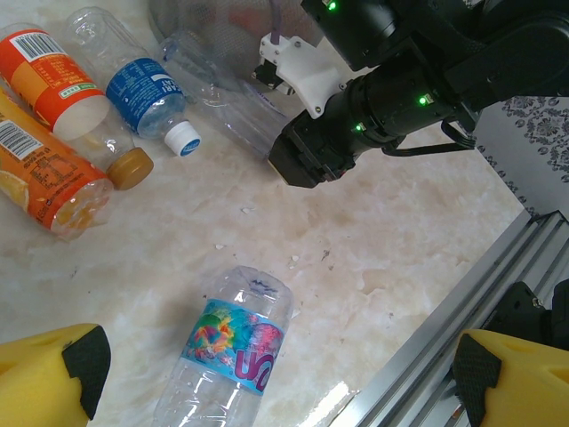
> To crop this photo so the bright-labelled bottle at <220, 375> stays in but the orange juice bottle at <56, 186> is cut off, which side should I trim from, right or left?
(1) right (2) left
2
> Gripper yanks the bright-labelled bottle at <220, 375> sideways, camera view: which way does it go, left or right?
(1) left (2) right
2
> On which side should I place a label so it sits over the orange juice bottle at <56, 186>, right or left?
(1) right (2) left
2
